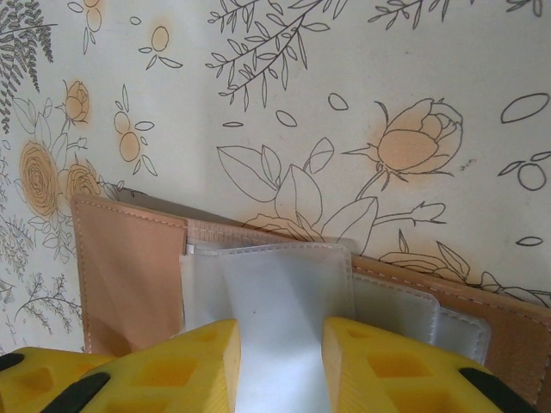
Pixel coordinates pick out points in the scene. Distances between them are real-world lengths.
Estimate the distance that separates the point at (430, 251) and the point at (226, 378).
Just about 5.6 centimeters.

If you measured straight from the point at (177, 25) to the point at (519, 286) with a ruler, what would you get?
Somewhere around 12.1 centimeters.

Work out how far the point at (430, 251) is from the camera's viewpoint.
About 8.0 centimeters.

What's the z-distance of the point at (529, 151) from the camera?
It's 6.7 centimeters away.

